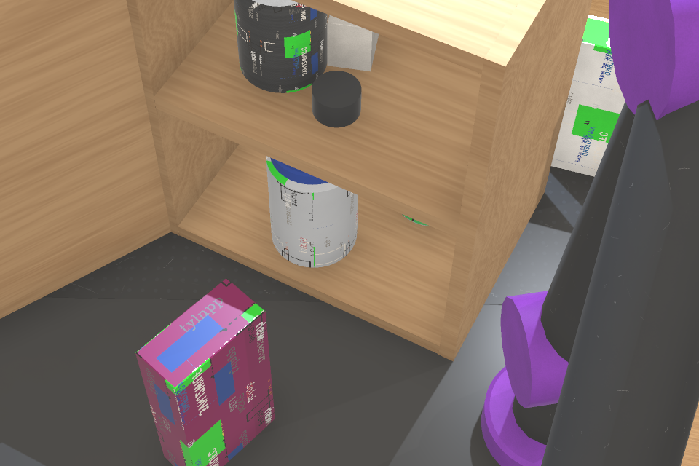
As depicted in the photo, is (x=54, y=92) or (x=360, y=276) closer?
(x=54, y=92)

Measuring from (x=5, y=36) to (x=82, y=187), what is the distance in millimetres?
200

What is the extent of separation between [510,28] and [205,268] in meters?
0.462

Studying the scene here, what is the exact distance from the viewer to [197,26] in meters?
1.007

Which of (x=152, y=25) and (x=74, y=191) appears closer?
(x=152, y=25)

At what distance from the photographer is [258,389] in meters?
0.972

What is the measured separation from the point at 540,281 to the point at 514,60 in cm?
39.4

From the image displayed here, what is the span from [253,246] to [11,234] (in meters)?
0.228

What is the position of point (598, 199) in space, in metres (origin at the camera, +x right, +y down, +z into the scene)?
(0.149, -0.020, 0.710)

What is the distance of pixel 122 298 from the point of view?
1.110 m

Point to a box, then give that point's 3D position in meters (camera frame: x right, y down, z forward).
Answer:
(210, 378), at (-0.104, 0.109, 0.888)

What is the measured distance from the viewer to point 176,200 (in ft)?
3.650

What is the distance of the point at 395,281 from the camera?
1107 mm

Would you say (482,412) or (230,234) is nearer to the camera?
(482,412)

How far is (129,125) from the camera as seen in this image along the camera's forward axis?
3.292ft

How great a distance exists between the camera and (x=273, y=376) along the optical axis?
1066 mm

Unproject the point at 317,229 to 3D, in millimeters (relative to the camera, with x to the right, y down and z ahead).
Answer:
(-29, -3, 1057)

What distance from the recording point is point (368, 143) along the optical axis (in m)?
0.960
